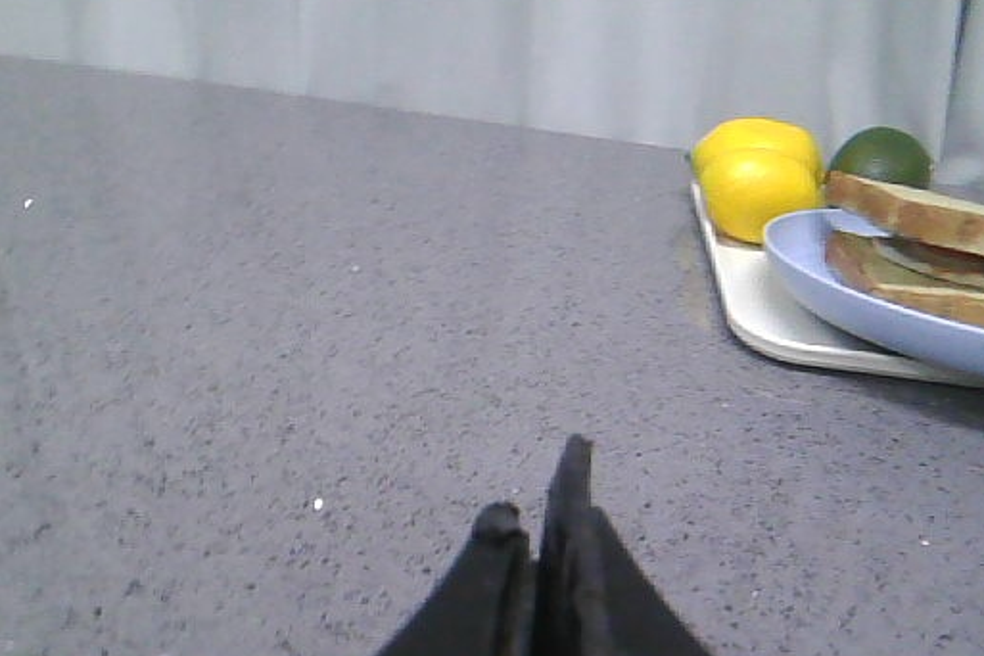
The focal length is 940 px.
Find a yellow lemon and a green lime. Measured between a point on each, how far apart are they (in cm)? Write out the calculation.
Yellow lemon: at (752, 185), depth ≈ 57.3 cm
Green lime: at (881, 152), depth ≈ 62.2 cm
Difference across the image ≈ 9.9 cm
Depth difference = 62.2 - 57.3 = 4.9 cm
Total distance = √(difference across the image² + depth difference²) = √(9.9² + 4.9²) = 11.0 cm
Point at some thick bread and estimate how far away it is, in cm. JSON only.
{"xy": [940, 219], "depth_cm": 45.6}
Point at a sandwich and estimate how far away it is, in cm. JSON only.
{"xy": [965, 261], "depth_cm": 49.5}
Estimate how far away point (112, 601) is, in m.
0.282
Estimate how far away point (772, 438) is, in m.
0.407
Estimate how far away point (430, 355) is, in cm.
43.2
